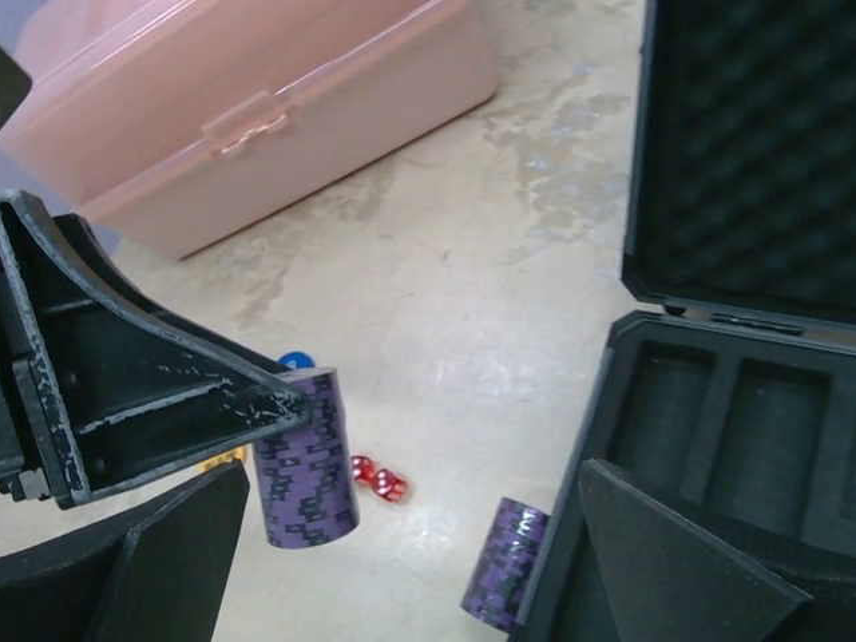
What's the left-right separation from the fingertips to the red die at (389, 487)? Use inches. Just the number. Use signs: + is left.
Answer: +0.7
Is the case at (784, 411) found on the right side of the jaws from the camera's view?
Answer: yes
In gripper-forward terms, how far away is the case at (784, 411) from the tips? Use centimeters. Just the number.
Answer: 10.6
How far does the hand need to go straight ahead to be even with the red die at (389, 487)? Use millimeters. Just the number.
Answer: 139
